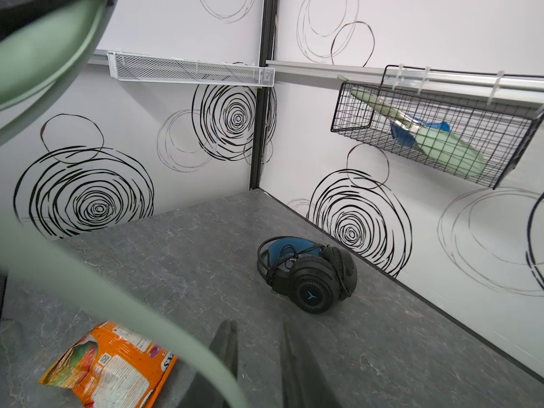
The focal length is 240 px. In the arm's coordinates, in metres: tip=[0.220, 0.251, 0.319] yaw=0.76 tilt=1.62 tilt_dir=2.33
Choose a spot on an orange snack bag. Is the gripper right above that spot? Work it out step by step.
Orange snack bag: pixel (111, 365)
Spot straight below the gripper: below the picture
Offset right in the picture ≈ -0.161 m
Offset up in the picture ≈ 0.141 m
Picture right, in the arm's axes = (cos(yaw), sin(yaw)) = (cos(0.76), sin(0.76)) = (0.725, 0.689)
Picture up, in the arm's axes = (-sin(yaw), cos(yaw)) = (-0.689, 0.725)
Move = offset right × picture right + offset up × picture up = -0.161 × (0.725, 0.689) + 0.141 × (-0.689, 0.725) = (-0.214, -0.009) m
Target = tip + move = (0.220, 0.251) + (-0.214, -0.009) = (0.006, 0.242) m
Distance to move = √((-0.214)² + (-0.009)²) = 0.214 m
Lined up (within 0.02 m)? 0.214 ≥ 0.02, so no
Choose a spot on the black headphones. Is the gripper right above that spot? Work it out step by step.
Black headphones: pixel (312, 275)
Spot straight below the gripper: below the picture
Offset right in the picture ≈ 0.132 m
Offset up in the picture ≈ 0.278 m
Picture right, in the arm's axes = (cos(yaw), sin(yaw)) = (cos(0.76), sin(0.76)) = (0.725, 0.689)
Picture up, in the arm's axes = (-sin(yaw), cos(yaw)) = (-0.689, 0.725)
Move = offset right × picture right + offset up × picture up = 0.132 × (0.725, 0.689) + 0.278 × (-0.689, 0.725) = (-0.096, 0.292) m
Target = tip + move = (0.220, 0.251) + (-0.096, 0.292) = (0.124, 0.543) m
Distance to move = √((-0.096)² + 0.292²) = 0.307 m
Lined up (within 0.02 m)? 0.307 ≥ 0.02, so no
